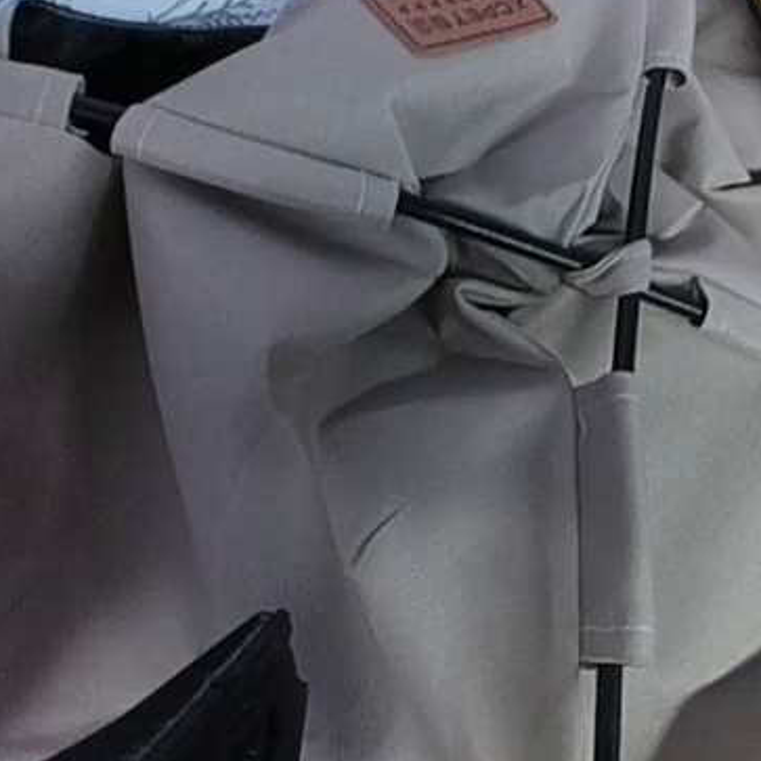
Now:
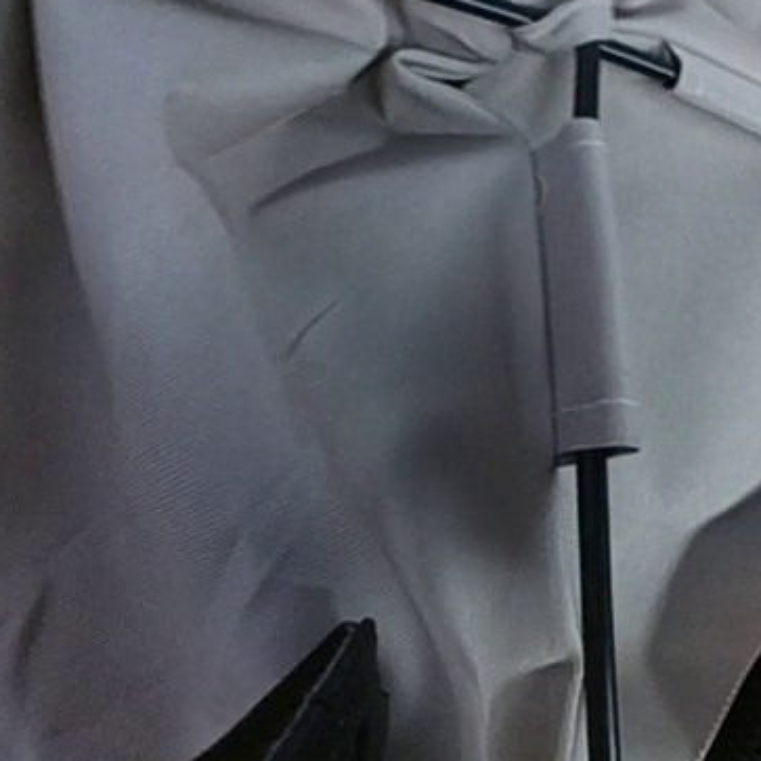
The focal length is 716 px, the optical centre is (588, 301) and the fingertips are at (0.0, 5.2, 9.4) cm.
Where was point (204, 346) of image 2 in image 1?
[283, 554]
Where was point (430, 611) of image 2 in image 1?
out of view
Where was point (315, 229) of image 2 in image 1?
[380, 446]
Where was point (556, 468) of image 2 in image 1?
[579, 670]
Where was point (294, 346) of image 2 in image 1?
[360, 551]
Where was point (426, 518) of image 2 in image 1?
[467, 708]
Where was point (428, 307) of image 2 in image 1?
[476, 522]
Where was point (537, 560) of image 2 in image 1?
[556, 737]
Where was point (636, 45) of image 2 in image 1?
[669, 282]
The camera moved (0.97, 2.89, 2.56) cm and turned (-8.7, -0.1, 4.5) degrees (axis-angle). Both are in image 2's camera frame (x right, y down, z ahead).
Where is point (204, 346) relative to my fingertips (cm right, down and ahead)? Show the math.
Same point in image 1: (283, 554)
Lens distortion: too large to triangulate
Depth ≈ 10.5 cm
Right of the camera ≈ -6.3 cm
Down from the camera ≈ 0.7 cm
From the fingertips = (right, down, depth) - fingertips = (-6.3, 0.7, 10.5) - (0.0, 5.2, 9.4) = (-6.3, -4.5, 1.1) cm
Between the fingers? no
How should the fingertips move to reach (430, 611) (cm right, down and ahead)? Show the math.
Same point in image 1: out of view, so can't triangulate
Depth ≈ 12.3 cm
Right of the camera ≈ -2.9 cm
Down from the camera ≈ 5.8 cm
From the fingertips = (right, down, depth) - fingertips = (-2.9, 5.8, 12.3) - (0.0, 5.2, 9.4) = (-2.9, 0.6, 2.9) cm
Between the fingers? no
